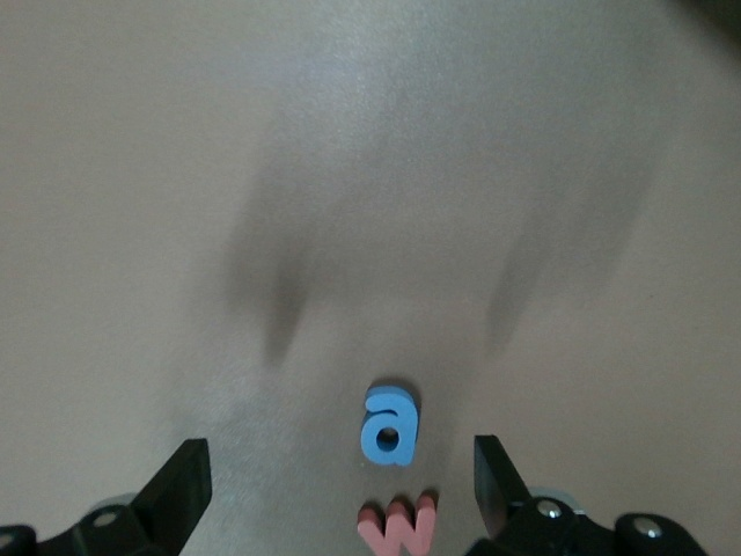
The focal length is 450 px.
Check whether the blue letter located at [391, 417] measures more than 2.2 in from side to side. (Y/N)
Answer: N
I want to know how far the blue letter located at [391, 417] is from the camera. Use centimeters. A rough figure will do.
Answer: approx. 19 cm
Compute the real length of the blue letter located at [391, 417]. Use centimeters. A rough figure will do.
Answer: approx. 4 cm
